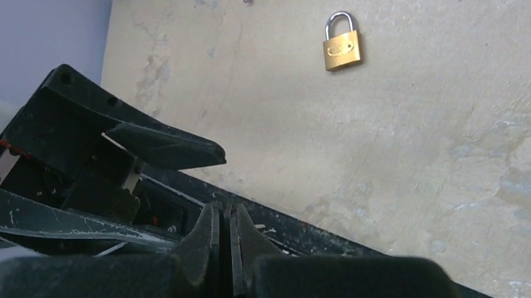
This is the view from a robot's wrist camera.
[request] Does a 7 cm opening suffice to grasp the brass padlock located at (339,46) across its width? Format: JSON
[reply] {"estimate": true}
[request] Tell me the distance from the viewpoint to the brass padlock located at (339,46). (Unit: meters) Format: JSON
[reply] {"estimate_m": 0.339}
